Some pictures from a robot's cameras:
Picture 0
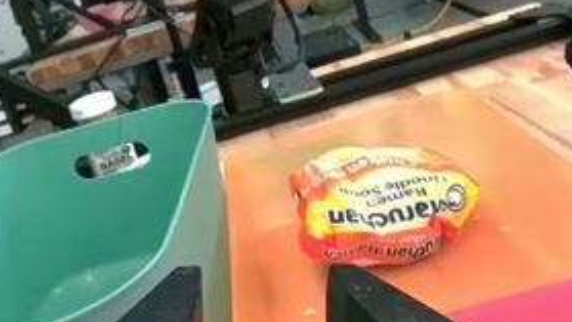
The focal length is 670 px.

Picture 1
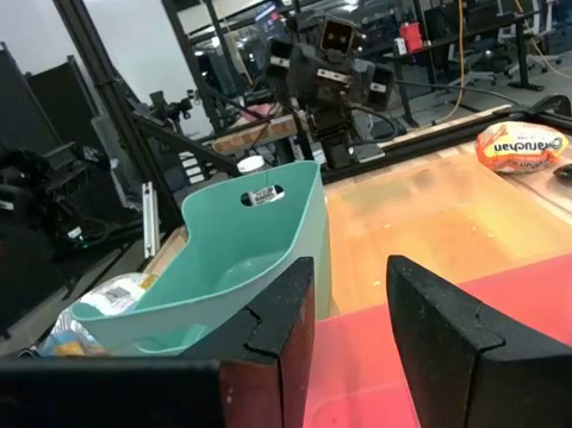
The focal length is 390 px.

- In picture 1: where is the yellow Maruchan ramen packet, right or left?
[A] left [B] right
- B
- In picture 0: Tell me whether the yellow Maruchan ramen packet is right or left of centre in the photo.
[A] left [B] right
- B
